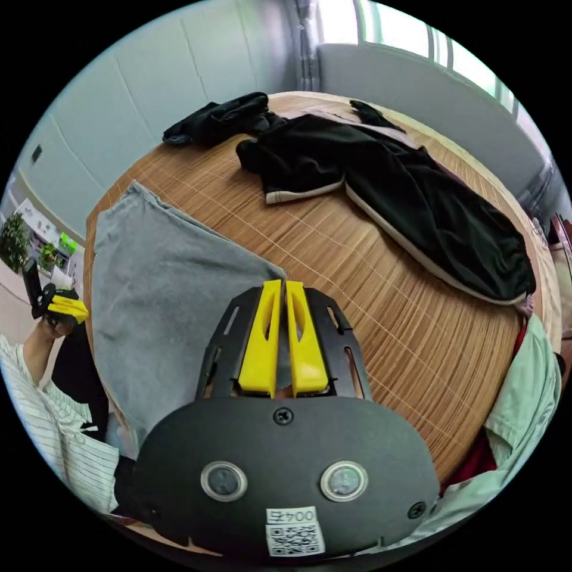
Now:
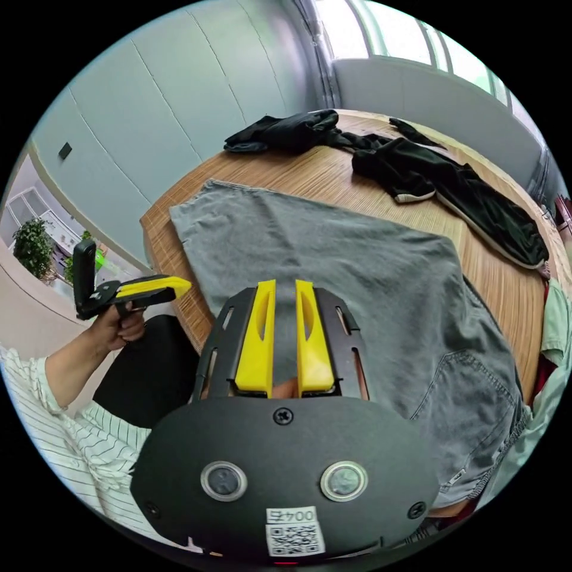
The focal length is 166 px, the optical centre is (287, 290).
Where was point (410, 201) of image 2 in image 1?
[286, 200]
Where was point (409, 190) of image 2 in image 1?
[287, 186]
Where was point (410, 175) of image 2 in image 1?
[299, 163]
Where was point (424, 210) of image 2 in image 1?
[308, 210]
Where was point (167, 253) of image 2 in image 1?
[90, 260]
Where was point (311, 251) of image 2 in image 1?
[147, 274]
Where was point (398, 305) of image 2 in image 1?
[191, 346]
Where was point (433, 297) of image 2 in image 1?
hidden
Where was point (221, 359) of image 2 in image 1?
on the gripper
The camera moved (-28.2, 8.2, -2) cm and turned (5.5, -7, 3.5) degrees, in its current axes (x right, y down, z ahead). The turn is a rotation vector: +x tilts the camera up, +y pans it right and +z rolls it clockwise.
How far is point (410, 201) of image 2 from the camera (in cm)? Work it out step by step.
In image 1: (286, 200)
Lens distortion: too large to triangulate
Depth ≈ 31.1 cm
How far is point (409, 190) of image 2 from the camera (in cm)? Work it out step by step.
In image 1: (287, 186)
Lens distortion: too large to triangulate
Depth ≈ 31.1 cm
